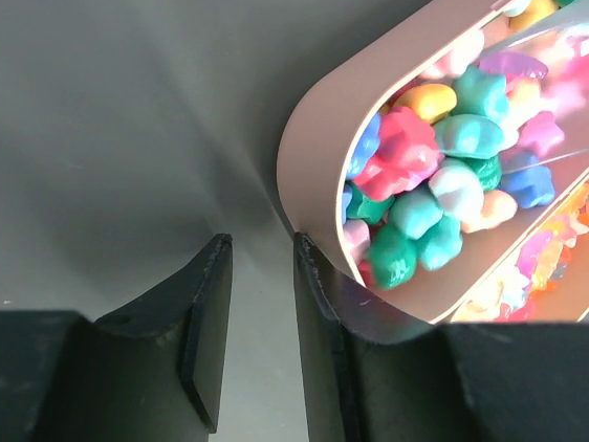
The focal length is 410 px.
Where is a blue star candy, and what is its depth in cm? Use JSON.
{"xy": [480, 90], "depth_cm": 14.4}
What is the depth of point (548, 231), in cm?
21.8
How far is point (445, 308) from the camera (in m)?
0.16
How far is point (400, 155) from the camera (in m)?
0.13
